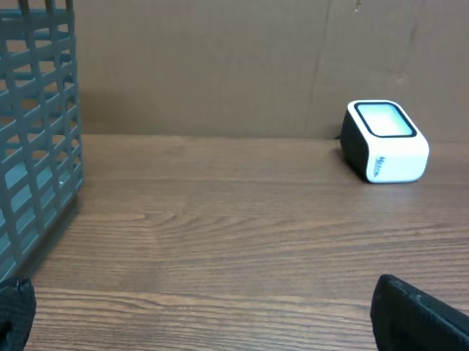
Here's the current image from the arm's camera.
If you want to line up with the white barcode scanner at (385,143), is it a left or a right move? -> right
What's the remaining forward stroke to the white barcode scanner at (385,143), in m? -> 0.35 m along the approach axis.
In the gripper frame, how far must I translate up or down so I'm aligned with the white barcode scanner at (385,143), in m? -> Move the gripper 0.08 m down.
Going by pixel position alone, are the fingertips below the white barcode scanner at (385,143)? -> Yes.
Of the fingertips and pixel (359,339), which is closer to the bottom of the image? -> Pixel (359,339) is closer to the bottom edge than the fingertips.
